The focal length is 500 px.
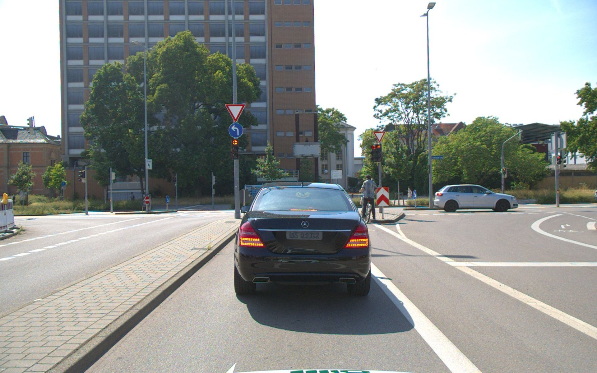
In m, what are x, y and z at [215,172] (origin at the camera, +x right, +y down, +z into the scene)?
(-10.55, -1.26, 60.14)

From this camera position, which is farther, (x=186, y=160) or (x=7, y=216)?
(x=186, y=160)

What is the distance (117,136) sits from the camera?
5679 centimetres

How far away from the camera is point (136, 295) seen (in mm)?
6246

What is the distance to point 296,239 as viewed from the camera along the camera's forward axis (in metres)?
5.99

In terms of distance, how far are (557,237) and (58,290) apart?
43.7ft

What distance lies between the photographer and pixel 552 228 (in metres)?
17.3

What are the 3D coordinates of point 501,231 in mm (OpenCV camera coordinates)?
(6444, 1502, 16347)

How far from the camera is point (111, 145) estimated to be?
63.1 m

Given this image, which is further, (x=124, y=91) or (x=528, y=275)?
(x=124, y=91)

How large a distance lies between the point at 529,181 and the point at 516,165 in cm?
1066

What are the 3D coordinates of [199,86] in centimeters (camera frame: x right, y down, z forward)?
(-1235, -1093, 5958)

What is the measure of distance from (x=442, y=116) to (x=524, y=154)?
24.5 meters

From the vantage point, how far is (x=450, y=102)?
78.9 metres

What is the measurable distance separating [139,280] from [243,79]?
6099cm

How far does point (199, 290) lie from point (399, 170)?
132 feet

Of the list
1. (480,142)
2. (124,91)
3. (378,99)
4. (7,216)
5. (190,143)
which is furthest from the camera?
(378,99)

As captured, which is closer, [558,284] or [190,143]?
[558,284]

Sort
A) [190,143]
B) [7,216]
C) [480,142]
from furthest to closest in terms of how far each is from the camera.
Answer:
[190,143]
[480,142]
[7,216]

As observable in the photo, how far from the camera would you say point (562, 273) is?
878 cm

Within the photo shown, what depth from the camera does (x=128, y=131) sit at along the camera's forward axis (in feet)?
186

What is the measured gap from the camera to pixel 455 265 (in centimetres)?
962

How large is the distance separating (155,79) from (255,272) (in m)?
56.8
